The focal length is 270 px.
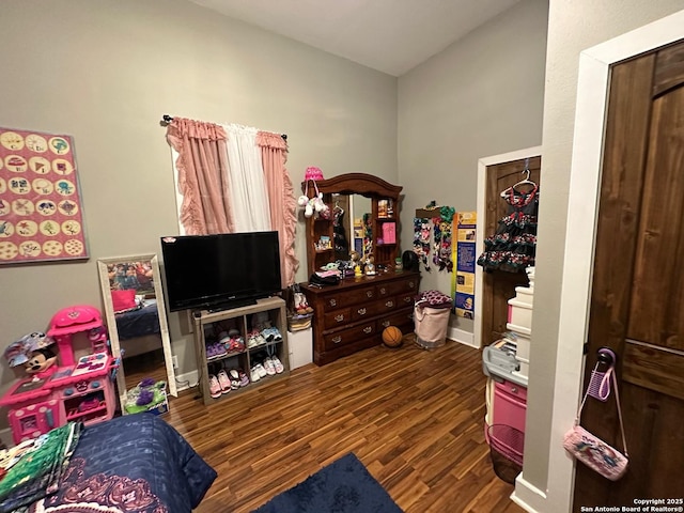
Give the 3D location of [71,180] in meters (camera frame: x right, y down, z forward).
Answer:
(-1.89, -0.53, 1.86)

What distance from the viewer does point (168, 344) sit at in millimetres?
2250

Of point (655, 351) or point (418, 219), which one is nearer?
point (655, 351)

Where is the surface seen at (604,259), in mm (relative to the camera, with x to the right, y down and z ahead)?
(997, 10, 1015)

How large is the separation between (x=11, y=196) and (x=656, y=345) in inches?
134

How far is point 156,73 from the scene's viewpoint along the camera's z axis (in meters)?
2.11

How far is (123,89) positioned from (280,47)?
4.81ft

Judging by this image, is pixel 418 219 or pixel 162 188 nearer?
pixel 162 188

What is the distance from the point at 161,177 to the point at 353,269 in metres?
2.04

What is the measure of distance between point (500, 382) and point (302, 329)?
5.71 feet

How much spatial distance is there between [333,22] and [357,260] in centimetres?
238

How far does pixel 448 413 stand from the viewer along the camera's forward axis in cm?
199

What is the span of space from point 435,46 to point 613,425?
350 centimetres

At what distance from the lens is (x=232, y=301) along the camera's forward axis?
7.77 feet

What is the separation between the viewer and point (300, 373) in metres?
2.57

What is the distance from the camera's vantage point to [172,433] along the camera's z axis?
1.18 meters

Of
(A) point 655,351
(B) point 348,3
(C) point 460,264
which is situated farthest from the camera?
(C) point 460,264

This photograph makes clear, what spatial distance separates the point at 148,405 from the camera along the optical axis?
203 centimetres

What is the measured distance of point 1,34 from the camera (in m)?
1.64

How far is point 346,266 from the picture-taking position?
3123 mm

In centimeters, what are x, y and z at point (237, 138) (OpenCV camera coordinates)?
(-95, -108, 244)

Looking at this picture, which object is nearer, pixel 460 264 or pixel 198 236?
pixel 198 236

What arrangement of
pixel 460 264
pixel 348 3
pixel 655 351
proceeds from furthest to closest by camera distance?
pixel 460 264, pixel 348 3, pixel 655 351
